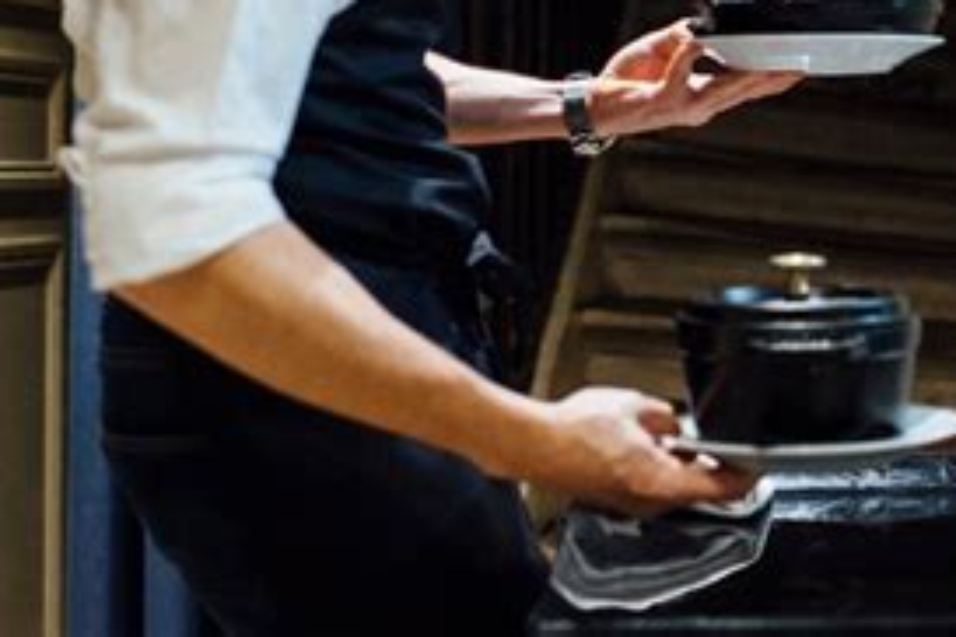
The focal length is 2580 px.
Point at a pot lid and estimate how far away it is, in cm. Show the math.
Position in the image: (800, 299)
Opposite edges: (684, 313), (901, 299)
Size in pixels = √((901 − 684)² + (313 − 299)²) = 217 px
Actual size ≈ 14.9 cm
Distance from the camera = focal length × actual size ÷ size in pixels = 2580 × 14.9 ÷ 217 = 177.2 cm
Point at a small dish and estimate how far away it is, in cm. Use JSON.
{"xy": [835, 453], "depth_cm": 172.4}
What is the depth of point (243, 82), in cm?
161.9
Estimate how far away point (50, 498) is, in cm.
248.3
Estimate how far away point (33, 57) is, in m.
2.46
